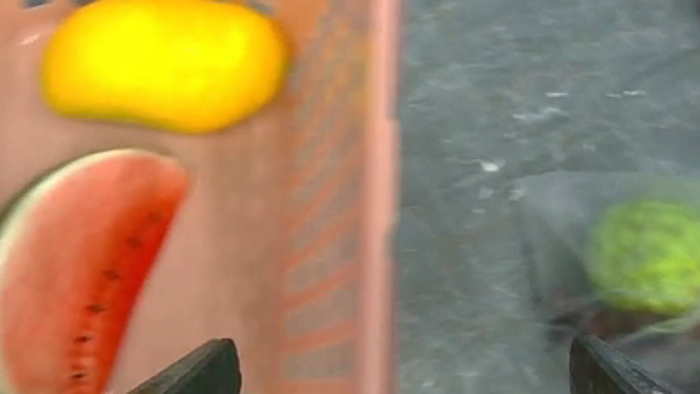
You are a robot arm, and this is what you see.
Horizontally speaking, is the yellow fruit at (156,59) between the bumpy green ball and the right edge of the image? Return JSON.
Answer: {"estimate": "no"}
Which way do you tap the yellow fruit at (156,59), left or right in this view, to close the gap between it and the bumpy green ball? Return JSON.
Answer: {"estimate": "right"}
